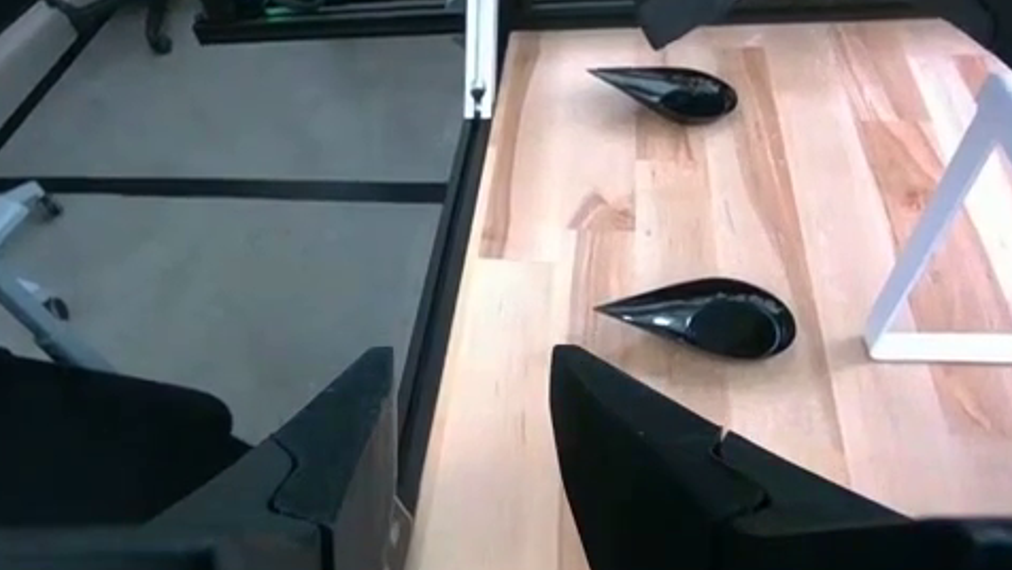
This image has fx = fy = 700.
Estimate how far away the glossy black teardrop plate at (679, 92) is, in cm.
44.6
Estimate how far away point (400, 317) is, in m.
1.384
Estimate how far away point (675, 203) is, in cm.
40.9
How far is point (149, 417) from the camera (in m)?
0.597
